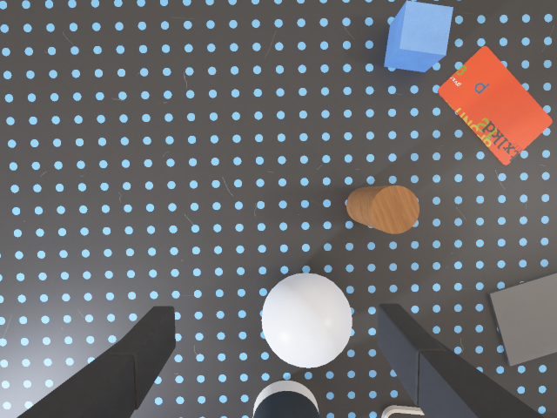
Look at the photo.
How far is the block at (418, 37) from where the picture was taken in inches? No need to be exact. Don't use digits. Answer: Nine inches.
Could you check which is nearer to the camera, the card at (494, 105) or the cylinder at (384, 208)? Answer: The cylinder.
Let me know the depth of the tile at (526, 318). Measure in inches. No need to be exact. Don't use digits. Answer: Eleven inches.
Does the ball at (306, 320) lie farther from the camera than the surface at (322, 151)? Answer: No.
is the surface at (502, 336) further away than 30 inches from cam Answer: No.
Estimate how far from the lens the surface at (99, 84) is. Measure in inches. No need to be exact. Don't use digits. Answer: Eleven inches.
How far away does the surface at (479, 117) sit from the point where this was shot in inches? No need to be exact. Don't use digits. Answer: Eleven inches.
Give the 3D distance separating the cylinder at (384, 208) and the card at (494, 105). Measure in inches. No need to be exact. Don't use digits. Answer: Six inches.
